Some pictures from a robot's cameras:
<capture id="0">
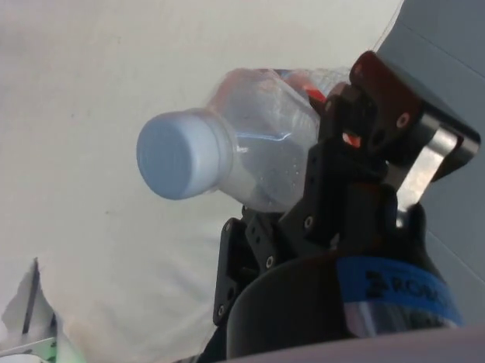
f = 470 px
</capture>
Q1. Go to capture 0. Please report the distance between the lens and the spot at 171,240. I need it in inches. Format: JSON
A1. {"estimate_in": 28.8}

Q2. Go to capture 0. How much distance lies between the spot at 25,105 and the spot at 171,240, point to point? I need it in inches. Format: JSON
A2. {"estimate_in": 13.3}

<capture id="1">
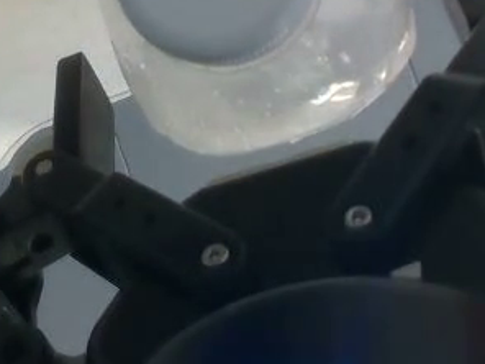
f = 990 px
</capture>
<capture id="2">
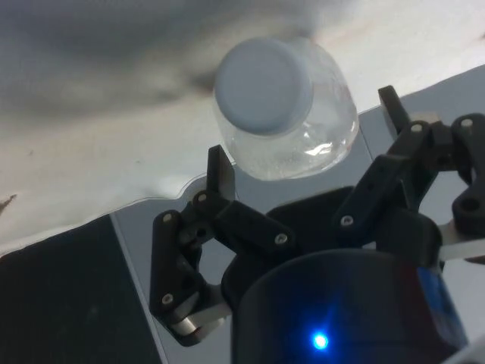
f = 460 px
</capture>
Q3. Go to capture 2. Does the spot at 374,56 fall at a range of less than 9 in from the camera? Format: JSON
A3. {"estimate": false}

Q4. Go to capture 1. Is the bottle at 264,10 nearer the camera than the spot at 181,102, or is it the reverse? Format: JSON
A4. {"estimate": "bottle at 264,10"}

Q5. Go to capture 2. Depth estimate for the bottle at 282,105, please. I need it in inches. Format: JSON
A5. {"estimate_in": 6.0}

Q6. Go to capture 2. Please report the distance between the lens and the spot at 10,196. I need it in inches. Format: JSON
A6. {"estimate_in": 13.5}

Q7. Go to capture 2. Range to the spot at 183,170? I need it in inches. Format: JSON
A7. {"estimate_in": 22.7}

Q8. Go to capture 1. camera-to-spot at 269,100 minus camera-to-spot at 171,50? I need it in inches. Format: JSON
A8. {"estimate_in": 1.5}

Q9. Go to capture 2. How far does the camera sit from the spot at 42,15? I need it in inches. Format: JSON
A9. {"estimate_in": 4.8}

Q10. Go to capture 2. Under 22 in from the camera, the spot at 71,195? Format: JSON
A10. {"estimate": true}

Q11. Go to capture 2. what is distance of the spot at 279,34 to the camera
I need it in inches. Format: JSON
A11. {"estimate_in": 8.1}

